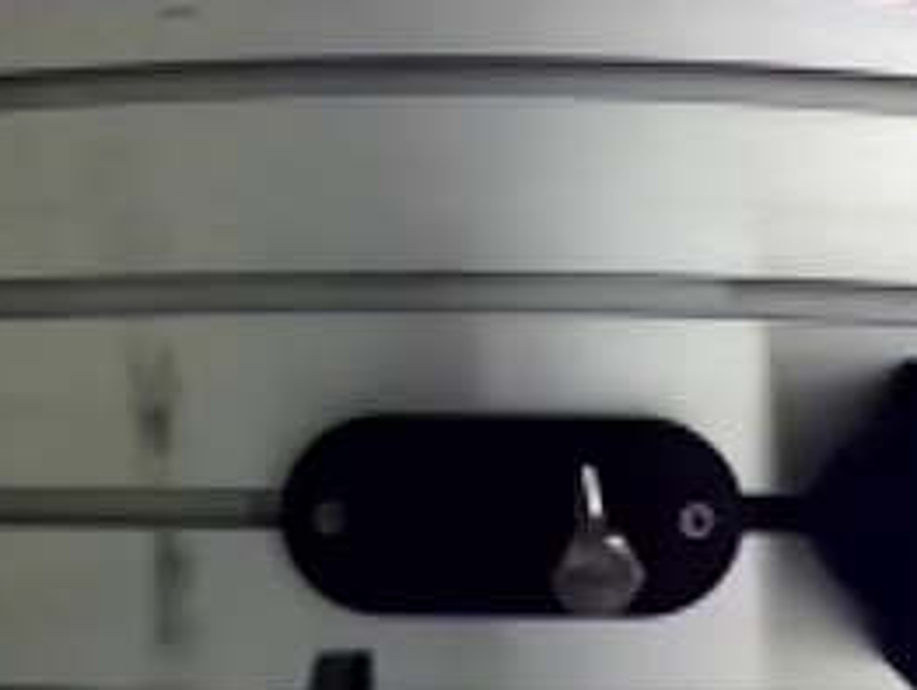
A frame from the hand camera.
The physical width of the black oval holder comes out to 44 mm.
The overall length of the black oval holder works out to 105 mm.
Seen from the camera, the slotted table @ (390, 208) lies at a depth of 298 mm.
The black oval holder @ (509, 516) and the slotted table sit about 75 mm from each other.
